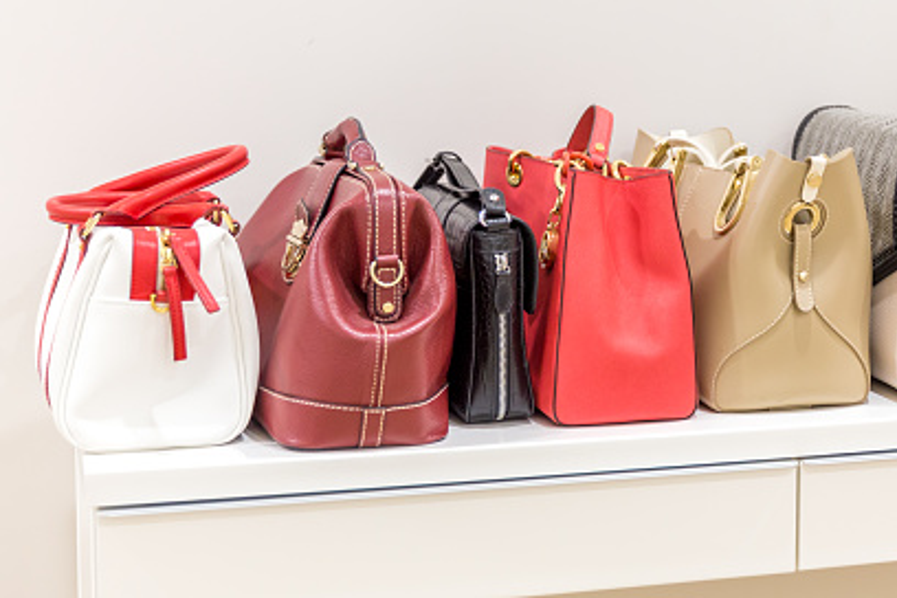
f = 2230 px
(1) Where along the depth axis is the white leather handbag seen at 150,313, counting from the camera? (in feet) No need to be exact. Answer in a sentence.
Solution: Measured from the camera, the white leather handbag seen at 150,313 is 6 ft away.
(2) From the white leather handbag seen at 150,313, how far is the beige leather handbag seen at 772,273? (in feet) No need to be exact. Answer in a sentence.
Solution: The vector from the white leather handbag seen at 150,313 to the beige leather handbag seen at 772,273 has a length of 2 ft.
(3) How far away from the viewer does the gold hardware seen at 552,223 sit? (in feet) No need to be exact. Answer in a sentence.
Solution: The z-distance from the camera to the gold hardware seen at 552,223 is 7 ft.
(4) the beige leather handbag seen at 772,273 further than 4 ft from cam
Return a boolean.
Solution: True
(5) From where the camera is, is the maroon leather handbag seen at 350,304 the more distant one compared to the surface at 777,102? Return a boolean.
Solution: False
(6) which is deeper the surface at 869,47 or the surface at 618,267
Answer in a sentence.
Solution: From the camera's viewpoint, the farther of the surface at 869,47 and the surface at 618,267 is the surface at 869,47.
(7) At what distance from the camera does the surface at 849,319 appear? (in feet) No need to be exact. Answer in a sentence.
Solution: In this image, the depth of the surface at 849,319 is roughly 7 ft.
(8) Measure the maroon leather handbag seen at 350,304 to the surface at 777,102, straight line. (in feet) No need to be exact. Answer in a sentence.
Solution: The distance separating the maroon leather handbag seen at 350,304 and the surface at 777,102 is roughly 2 ft.
